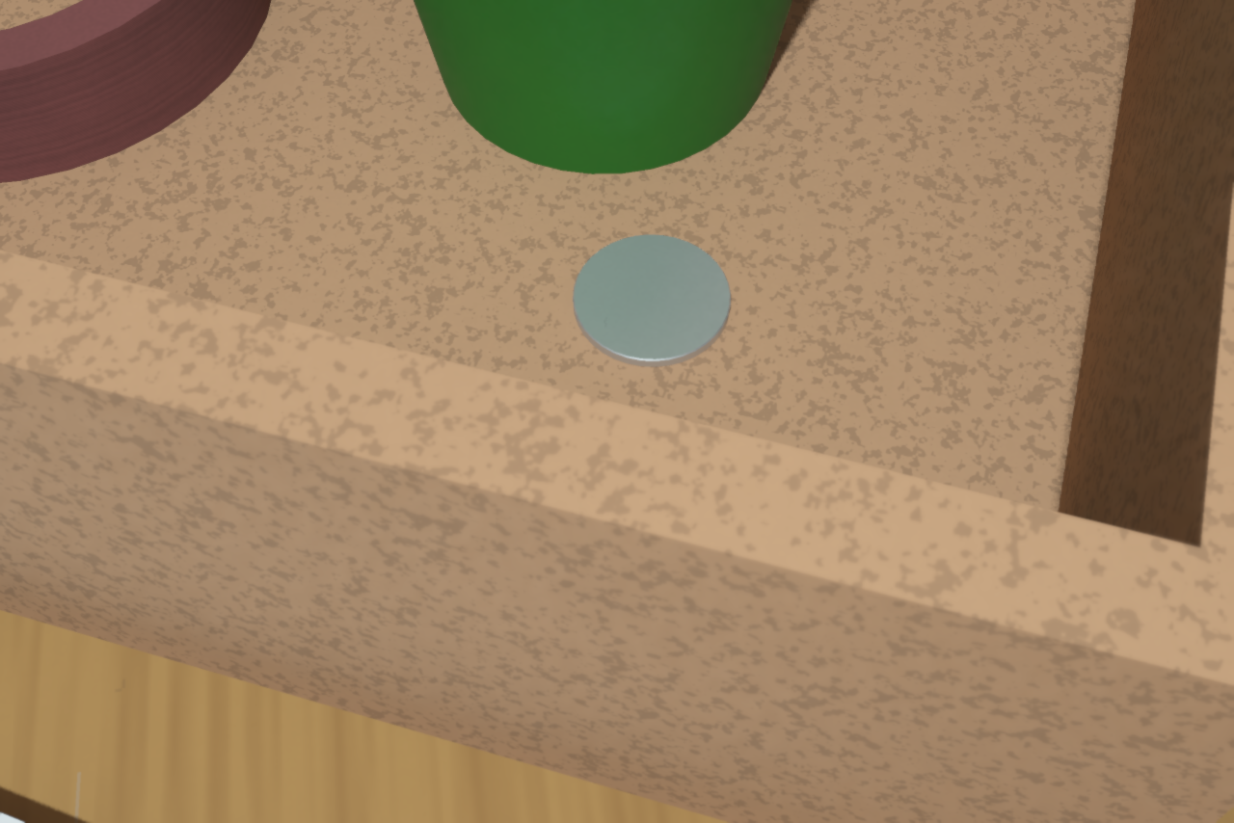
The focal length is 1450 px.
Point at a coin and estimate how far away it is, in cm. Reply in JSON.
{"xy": [652, 300], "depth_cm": 22.9}
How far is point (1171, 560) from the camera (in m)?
0.13
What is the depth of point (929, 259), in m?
0.24
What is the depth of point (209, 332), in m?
0.14
